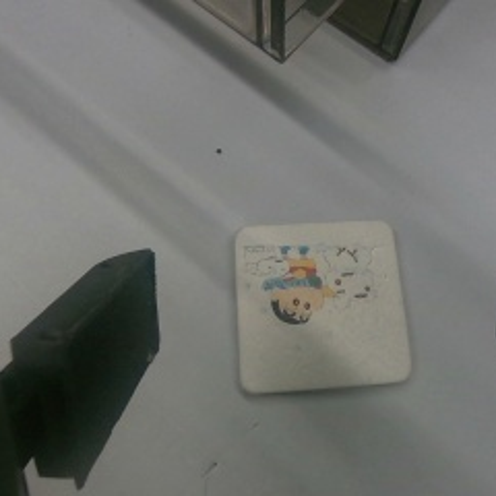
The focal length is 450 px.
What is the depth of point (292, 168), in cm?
17.5
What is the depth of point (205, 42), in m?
0.19
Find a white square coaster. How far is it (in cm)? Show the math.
Pixel: (321, 315)
Edge pixels: (318, 223), (326, 388)
Size in the image = sqrt((326 - 318)**2 + (388 - 223)**2) = 165 px
Actual size ~ 5.8 cm
Distance = focal length * actual size / size in the image = 450 * 5.8 / 165 = 15.8 cm
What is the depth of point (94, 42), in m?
0.19
